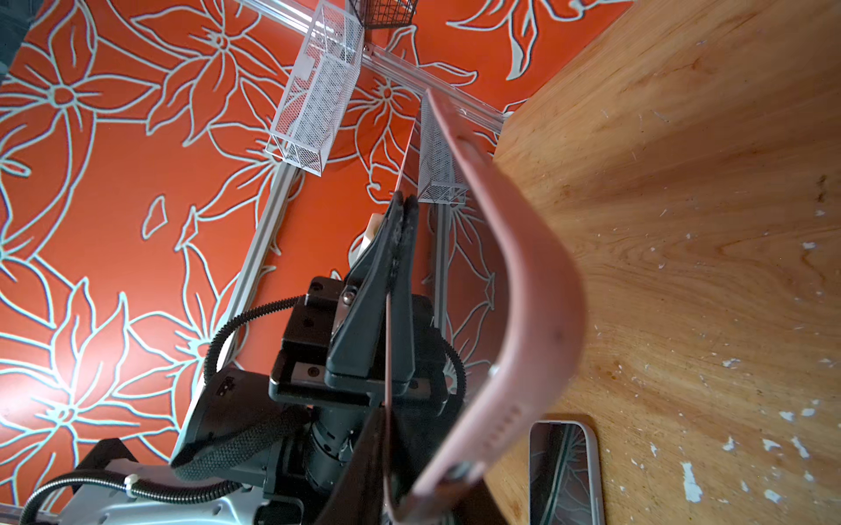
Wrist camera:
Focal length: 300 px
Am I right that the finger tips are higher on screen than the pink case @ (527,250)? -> No.
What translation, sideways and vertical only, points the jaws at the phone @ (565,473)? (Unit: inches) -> About 5.3 inches right and 7.2 inches down.
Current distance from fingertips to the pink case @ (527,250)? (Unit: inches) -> 3.0 inches from the fingertips.
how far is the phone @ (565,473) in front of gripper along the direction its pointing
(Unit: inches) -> About 3.3 inches.
